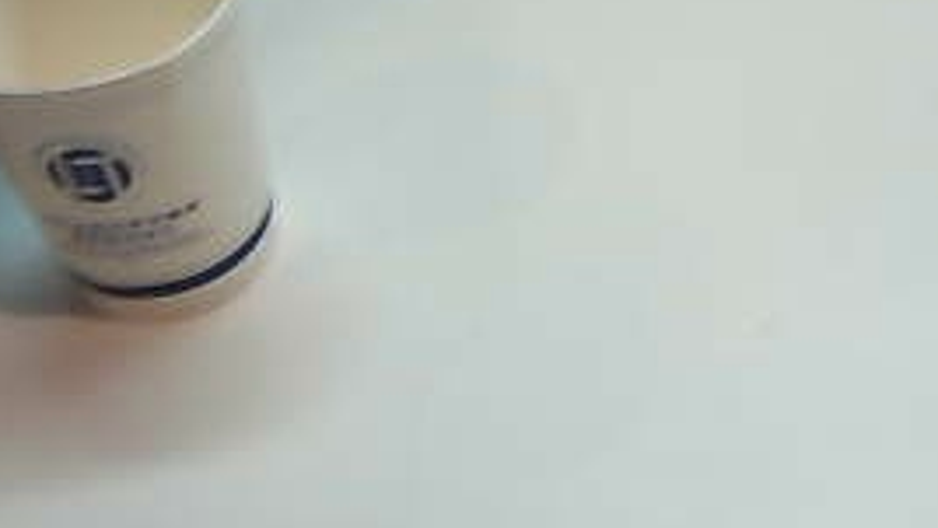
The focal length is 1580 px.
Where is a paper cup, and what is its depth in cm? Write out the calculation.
Pixel: (78, 40)
Edges: (16, 184), (236, 29)
Size in the image = √((236 − 16)² + (184 − 29)²) = 269 px
Actual size ≈ 6.2 cm
Distance = focal length × actual size / size in the image = 1580 × 6.2 / 269 = 36.4 cm
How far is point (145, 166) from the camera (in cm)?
36.5
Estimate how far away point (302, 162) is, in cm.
44.5
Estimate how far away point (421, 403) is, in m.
0.374
